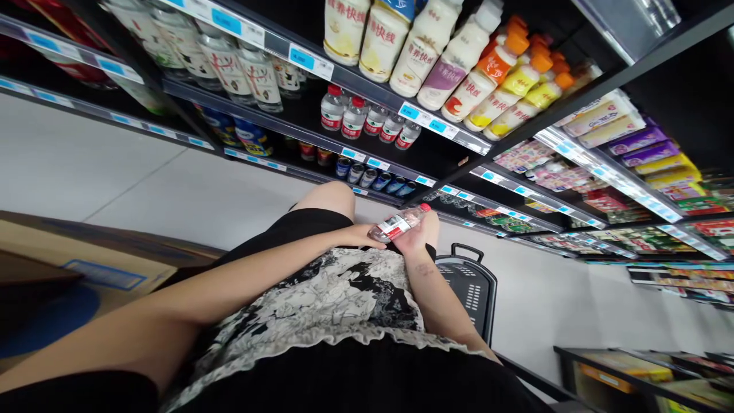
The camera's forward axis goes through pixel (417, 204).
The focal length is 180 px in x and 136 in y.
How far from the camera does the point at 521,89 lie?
36.2cm

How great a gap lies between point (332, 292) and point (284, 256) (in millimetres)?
111

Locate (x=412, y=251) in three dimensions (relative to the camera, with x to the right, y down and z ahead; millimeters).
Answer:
(-12, 147, 434)

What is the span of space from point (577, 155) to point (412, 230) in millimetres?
507

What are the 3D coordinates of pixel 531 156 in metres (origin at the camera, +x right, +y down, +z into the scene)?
(0.370, -0.208, 0.593)

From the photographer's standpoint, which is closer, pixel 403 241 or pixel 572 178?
pixel 403 241

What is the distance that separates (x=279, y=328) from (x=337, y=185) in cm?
42.7

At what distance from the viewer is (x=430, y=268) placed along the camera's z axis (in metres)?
0.40

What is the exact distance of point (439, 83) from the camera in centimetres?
37.3

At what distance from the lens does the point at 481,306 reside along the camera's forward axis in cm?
76.7

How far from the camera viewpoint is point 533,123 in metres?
0.42

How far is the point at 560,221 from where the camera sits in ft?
3.66

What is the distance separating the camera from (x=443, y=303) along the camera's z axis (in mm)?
352

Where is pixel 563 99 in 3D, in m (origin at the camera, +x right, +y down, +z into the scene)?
(0.296, -0.281, 0.370)

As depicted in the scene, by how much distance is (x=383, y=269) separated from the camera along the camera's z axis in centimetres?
36.3

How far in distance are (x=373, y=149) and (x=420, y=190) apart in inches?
19.28

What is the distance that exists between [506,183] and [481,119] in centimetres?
33.2

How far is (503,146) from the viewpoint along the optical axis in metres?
0.49

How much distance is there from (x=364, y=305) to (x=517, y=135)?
0.56 m
